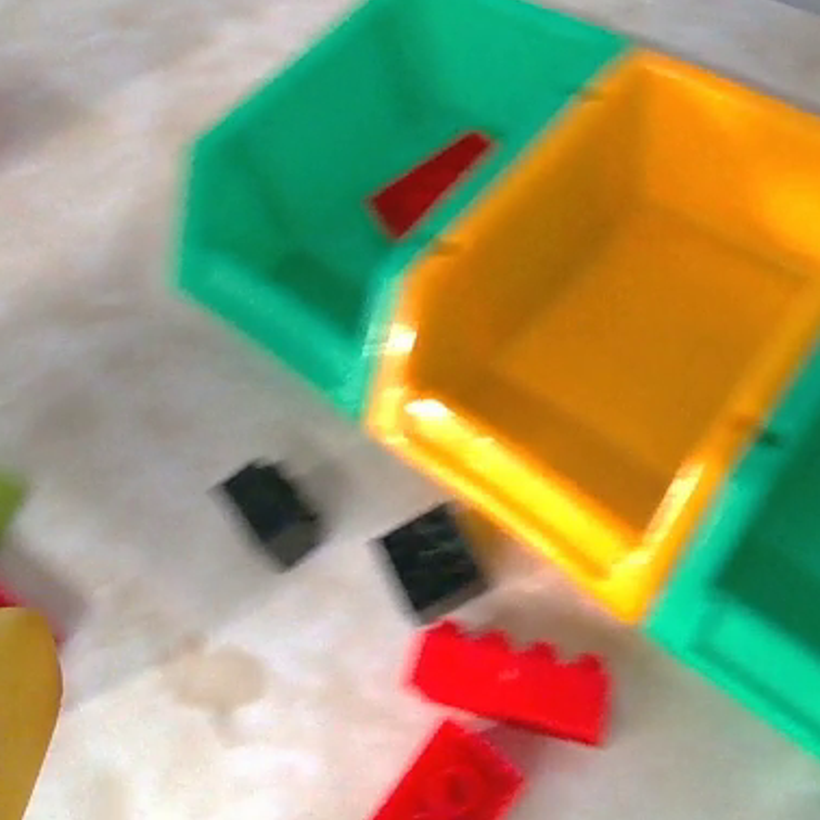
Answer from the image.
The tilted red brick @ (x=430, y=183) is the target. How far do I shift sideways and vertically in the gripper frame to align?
left: 19 millimeters, down: 36 millimeters

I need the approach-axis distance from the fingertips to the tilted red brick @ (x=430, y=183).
around 310 millimeters

